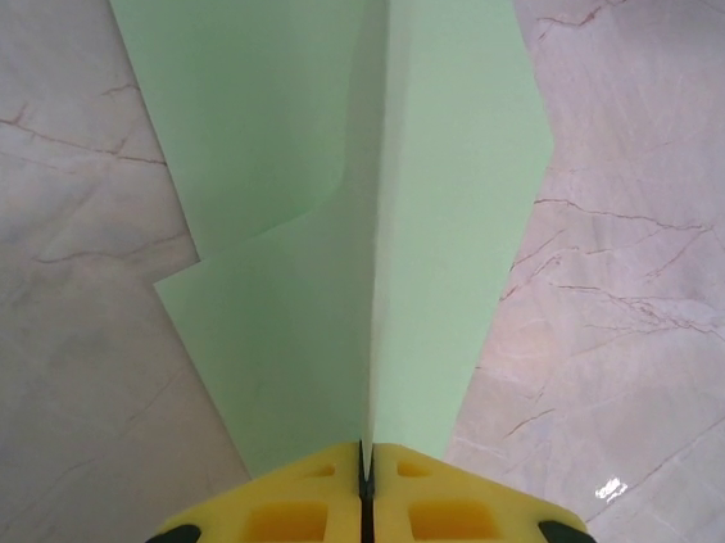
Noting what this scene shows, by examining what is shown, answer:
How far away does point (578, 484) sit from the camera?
0.14 m

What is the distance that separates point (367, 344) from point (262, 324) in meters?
0.02

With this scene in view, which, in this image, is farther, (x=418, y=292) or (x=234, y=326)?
(x=418, y=292)

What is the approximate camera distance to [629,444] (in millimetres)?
155

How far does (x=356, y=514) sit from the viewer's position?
65 mm

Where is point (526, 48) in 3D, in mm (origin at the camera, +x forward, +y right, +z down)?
(136, 44, -60)

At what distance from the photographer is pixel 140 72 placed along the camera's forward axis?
8.9 centimetres

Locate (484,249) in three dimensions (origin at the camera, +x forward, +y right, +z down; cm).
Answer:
(12.7, 3.1, -0.5)

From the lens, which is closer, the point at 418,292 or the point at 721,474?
the point at 418,292

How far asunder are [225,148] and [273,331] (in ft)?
0.12

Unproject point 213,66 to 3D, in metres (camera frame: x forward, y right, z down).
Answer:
(0.095, -0.028, -0.039)

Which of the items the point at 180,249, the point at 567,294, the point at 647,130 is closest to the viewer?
the point at 180,249

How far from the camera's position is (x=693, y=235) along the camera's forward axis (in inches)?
6.88

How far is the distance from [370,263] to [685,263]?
0.413 ft

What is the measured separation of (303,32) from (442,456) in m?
0.10

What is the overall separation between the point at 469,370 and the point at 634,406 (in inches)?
2.77

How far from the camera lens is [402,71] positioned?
0.381ft

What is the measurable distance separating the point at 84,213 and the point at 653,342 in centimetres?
16.5

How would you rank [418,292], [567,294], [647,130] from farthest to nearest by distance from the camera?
[647,130], [567,294], [418,292]

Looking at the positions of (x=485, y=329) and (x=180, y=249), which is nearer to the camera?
(x=180, y=249)

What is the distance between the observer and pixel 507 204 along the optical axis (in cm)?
13.2

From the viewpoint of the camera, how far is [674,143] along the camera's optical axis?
0.17m

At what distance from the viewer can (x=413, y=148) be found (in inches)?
4.62
